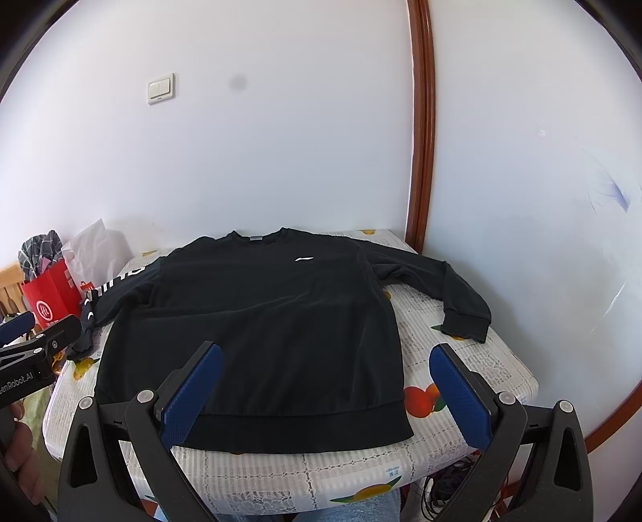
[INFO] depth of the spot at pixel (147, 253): 0.662 m
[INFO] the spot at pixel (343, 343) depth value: 0.379 m
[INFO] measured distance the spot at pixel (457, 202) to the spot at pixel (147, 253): 0.984 m
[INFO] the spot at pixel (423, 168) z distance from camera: 0.719 m
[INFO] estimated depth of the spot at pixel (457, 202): 0.630 m
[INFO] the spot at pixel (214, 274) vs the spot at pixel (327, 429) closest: the spot at pixel (327, 429)
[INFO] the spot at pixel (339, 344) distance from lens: 0.377 m
